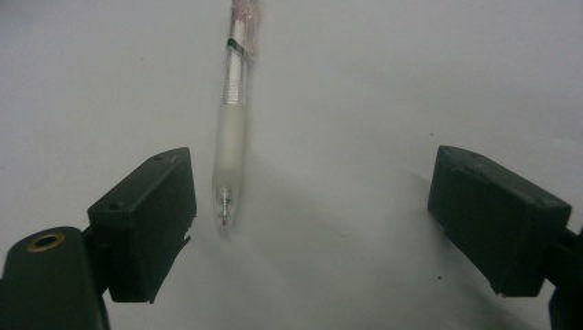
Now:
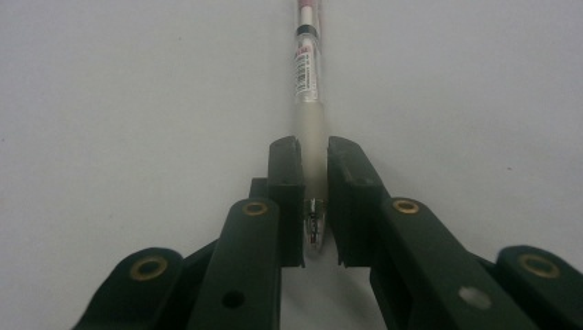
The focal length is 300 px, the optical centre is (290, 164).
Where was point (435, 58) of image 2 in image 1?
[368, 41]
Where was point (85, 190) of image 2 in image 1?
[66, 201]
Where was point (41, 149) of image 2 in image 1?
[31, 171]
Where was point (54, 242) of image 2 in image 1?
hidden
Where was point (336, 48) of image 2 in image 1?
[277, 47]
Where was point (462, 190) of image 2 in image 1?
[387, 161]
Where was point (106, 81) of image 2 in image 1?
[82, 106]
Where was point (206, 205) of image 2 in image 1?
hidden
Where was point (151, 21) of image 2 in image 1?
[120, 47]
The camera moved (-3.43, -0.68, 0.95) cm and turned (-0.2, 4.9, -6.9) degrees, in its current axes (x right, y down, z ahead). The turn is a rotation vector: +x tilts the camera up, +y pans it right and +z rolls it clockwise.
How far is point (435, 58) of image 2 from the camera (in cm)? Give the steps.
Match in image 1: (368, 41)
Lens distortion: small
With the camera's turn undone = (368, 41) rotated by (0.2, -4.9, 6.9) degrees = (355, 51)
Parallax in x = 355 - 435 = -80 px
Pixels from centre = 355 - 290 = 65 px
Depth = (focal length * move right - pixels from centre * move ahead) / parallax = (300 * (-3.43) - 65 * 0.95) / (-80) = (-1029 - 61.75) / (-80) = -1090.75 / (-80) = 13.6 cm
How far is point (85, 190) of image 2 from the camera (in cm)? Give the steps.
Match in image 1: (66, 201)
Lens distortion: small
With the camera's turn undone = (66, 201) rotated by (0.2, -4.9, 6.9) degrees = (20, 172)
Parallax in x = 20 - 85 = -65 px
Pixels from centre = 20 - 290 = -270 px
Depth = (focal length * move right - pixels from centre * move ahead) / parallax = (300 * (-3.43) - (-270) * 0.95) / (-65) = (-1029 - (-256.5)) / (-65) = -772.5 / (-65) = 11.9 cm
